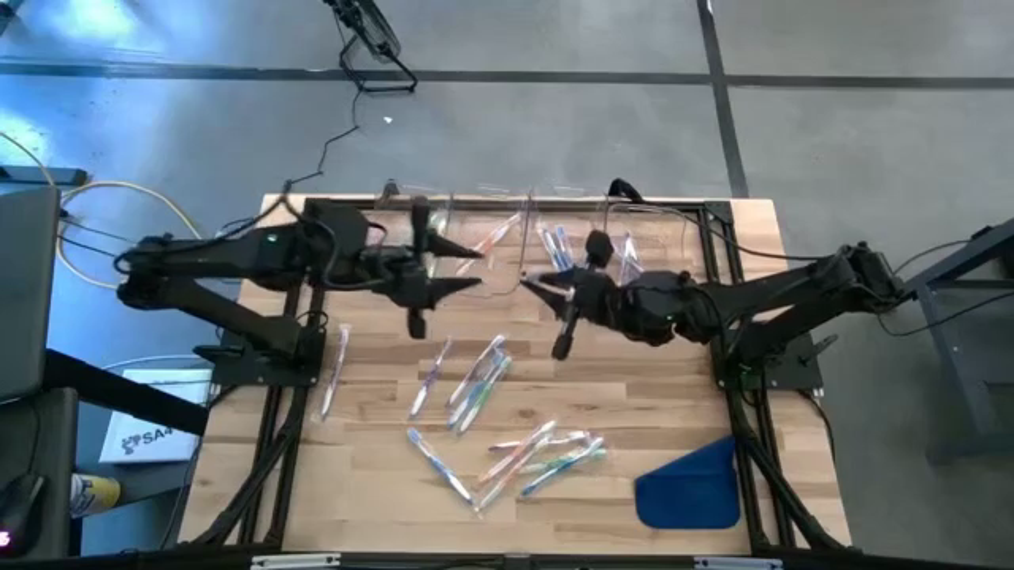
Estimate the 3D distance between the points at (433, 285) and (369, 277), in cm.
8.6
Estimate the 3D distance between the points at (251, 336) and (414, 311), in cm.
38.2
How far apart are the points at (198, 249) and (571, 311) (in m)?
0.48
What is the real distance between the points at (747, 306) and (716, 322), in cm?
4.6
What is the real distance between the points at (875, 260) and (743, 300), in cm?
19.7
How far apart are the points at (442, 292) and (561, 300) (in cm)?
16.0
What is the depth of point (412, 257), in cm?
57.6
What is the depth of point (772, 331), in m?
0.87
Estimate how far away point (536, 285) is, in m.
0.71
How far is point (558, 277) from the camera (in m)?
0.71
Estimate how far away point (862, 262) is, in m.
0.69
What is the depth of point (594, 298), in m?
0.62
